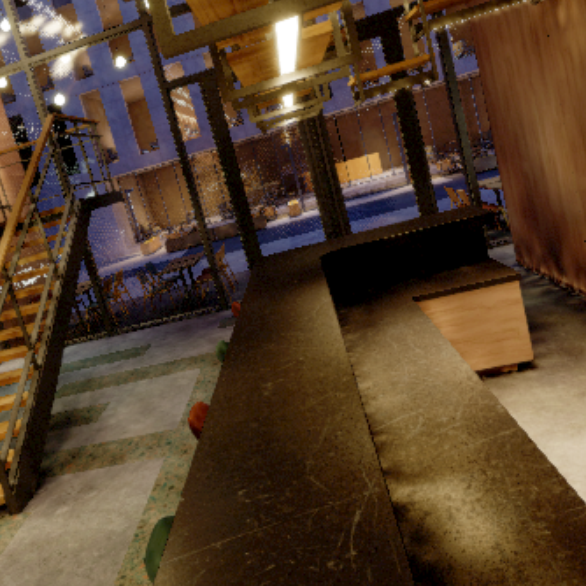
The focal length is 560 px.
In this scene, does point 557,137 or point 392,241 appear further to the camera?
point 557,137

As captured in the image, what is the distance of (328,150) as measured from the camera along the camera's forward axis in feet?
27.8

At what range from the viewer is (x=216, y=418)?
2258 millimetres

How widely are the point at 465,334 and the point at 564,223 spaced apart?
7.08 ft

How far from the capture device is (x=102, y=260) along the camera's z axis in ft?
85.1

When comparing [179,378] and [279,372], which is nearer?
[279,372]

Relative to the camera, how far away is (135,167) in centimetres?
2492

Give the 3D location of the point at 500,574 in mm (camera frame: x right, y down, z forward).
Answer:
(579, 812, 1814)

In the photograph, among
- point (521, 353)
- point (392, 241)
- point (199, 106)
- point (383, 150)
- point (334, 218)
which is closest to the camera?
point (521, 353)

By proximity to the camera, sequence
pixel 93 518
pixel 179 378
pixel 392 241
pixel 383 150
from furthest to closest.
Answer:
1. pixel 383 150
2. pixel 179 378
3. pixel 392 241
4. pixel 93 518

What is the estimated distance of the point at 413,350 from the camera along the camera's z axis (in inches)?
141

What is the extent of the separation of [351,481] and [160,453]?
3.41 m

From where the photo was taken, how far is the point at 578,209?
5.73 metres

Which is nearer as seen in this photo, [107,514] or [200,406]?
[200,406]

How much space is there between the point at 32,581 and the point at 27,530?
25.5 inches

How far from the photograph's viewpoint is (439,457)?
2449 millimetres

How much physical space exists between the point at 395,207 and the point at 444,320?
549 inches

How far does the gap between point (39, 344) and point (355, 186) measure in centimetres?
2266

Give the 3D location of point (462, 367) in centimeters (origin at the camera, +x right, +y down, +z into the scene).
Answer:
(86, 38, 321)

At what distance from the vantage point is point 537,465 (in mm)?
2281

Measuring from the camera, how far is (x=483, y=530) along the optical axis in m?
2.00

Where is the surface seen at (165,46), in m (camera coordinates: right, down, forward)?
(-0.24, -0.46, 1.01)

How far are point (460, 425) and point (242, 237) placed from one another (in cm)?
643
